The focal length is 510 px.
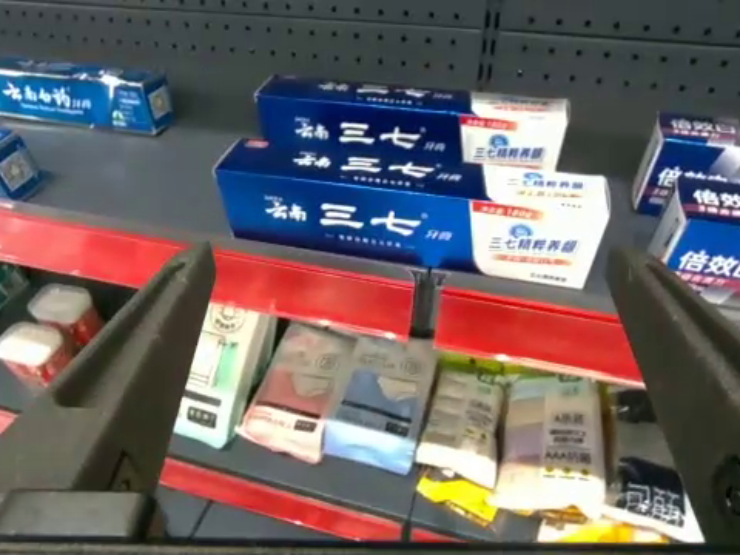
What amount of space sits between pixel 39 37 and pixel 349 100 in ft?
1.587

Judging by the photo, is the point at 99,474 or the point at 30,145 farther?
the point at 30,145

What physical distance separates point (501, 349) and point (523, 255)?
0.180 feet

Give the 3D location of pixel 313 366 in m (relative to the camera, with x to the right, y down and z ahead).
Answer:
(-0.076, 0.121, 0.699)

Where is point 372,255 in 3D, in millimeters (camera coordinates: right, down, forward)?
(2, -13, 303)

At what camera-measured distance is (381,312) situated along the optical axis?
0.995 feet

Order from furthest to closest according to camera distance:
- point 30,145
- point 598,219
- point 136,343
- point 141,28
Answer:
point 141,28 > point 30,145 > point 598,219 > point 136,343

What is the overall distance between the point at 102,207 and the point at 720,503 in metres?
0.390

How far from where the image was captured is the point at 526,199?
0.859 ft

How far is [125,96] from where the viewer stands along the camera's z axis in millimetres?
437

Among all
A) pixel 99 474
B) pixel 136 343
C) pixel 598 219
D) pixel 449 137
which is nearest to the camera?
pixel 99 474

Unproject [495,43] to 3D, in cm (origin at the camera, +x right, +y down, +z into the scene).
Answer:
(11.8, -21.9, 48.2)

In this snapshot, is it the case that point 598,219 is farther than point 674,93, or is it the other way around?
point 674,93

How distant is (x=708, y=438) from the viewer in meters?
0.092

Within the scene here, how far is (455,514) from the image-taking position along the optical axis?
59.8cm

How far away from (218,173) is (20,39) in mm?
518

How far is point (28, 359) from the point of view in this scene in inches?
27.66

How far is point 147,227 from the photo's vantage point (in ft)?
1.135

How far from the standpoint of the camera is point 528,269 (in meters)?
0.280

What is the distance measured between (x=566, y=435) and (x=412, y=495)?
0.634 feet

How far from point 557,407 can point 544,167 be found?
0.368m

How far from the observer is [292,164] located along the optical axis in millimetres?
296
